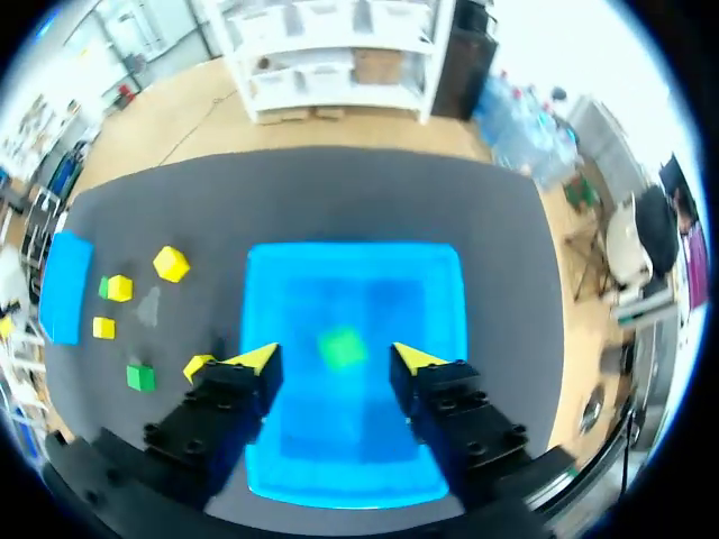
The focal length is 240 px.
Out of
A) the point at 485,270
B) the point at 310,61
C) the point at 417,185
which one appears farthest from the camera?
the point at 310,61

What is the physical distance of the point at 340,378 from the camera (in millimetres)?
216

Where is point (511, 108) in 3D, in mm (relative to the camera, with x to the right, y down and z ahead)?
(934, -867, 874)

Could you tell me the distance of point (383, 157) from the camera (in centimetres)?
29.9

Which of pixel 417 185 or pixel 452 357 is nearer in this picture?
pixel 452 357

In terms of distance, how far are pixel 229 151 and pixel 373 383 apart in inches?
60.07

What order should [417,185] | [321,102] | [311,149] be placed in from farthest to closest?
[321,102] → [311,149] → [417,185]

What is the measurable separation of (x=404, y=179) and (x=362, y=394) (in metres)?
0.258

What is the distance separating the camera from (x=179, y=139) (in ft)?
4.388

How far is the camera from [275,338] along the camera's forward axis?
22.6cm

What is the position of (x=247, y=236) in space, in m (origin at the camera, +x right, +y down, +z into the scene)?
(-0.119, -0.032, 0.272)

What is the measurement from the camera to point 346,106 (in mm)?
1330

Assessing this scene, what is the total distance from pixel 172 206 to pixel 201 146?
1417 millimetres

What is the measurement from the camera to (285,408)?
0.207 m

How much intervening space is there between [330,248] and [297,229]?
103 millimetres

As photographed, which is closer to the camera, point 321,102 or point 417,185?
point 417,185

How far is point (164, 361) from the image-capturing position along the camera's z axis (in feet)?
0.735

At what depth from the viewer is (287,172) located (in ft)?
0.979

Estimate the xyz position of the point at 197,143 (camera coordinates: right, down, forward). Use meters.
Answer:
(-1.061, -0.853, 1.299)

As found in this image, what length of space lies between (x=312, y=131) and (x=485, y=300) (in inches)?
53.99

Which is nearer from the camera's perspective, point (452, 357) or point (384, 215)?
point (452, 357)

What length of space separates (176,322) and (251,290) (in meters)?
0.163

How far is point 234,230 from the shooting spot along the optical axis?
0.903 ft
